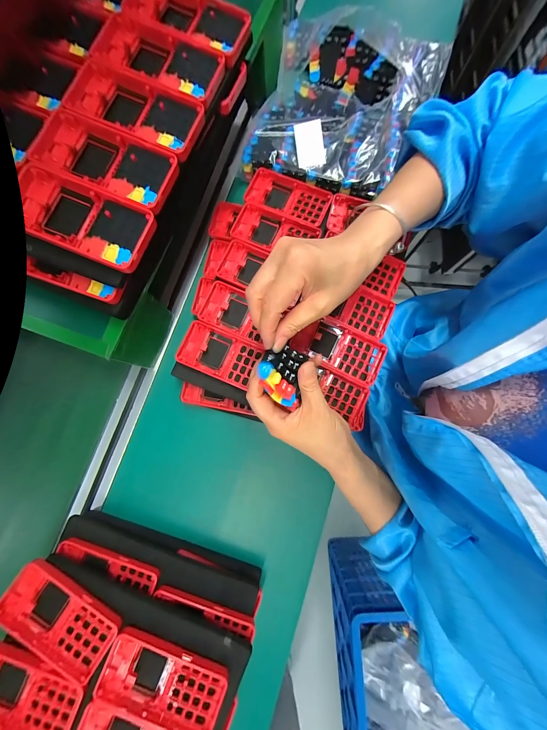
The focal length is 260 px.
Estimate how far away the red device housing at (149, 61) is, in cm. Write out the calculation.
Opposite edges: (101, 30), (220, 86)
Physical span ≈ 13.5 cm
Apparent span = √((220 - 101)² + (86 - 30)²) = 132 px
Distance from the camera = focal length × physical span / apparent span = 260 × 13.5 / 132 = 26.6 cm
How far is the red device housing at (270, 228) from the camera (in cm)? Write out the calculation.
Opposite edges: (240, 209), (318, 238)
Physical span ≈ 12.1 cm
Apparent span = √((318 - 240)² + (238 - 209)²) = 83 px
Distance from the camera = focal length × physical span / apparent span = 260 × 12.1 / 83 = 37.9 cm
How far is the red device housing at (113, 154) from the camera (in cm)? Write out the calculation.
Opposite edges: (40, 130), (172, 187)
Physical span ≈ 13.7 cm
Apparent span = √((172 - 40)² + (187 - 130)²) = 144 px
Distance from the camera = focal length × physical span / apparent span = 260 × 13.7 / 144 = 24.7 cm
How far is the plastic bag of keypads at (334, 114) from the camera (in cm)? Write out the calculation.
Opposite edges: (375, 10), (314, 184)
Physical span ≈ 30.7 cm
Apparent span = √((375 - 314)² + (184 - 10)²) = 184 px
Distance from the camera = focal length × physical span / apparent span = 260 × 30.7 / 184 = 43.4 cm
